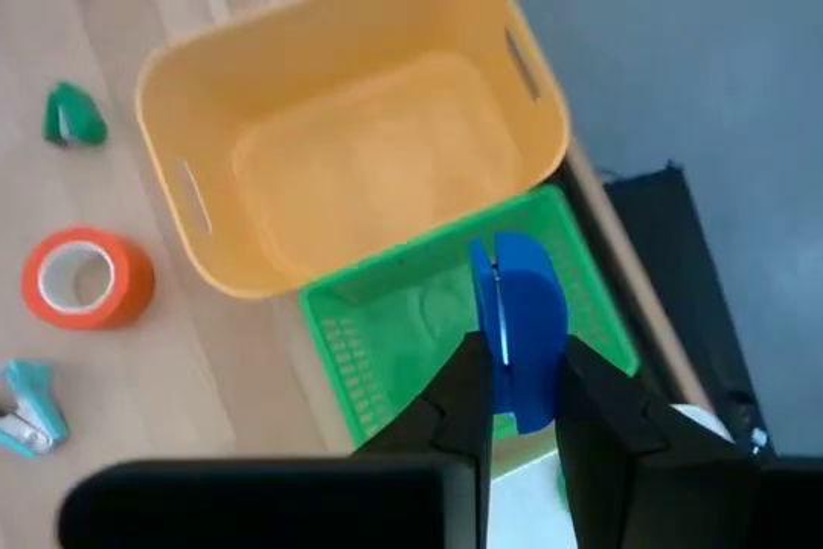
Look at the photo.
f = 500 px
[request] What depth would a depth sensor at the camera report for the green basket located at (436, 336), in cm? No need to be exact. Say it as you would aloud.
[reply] Thirty-one centimetres
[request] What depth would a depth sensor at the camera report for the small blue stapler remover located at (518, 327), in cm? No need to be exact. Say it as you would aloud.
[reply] Nine centimetres
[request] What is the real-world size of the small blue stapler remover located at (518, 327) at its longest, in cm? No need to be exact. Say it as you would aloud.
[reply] Four centimetres
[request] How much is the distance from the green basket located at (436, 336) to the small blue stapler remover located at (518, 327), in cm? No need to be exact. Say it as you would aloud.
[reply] Twenty-two centimetres
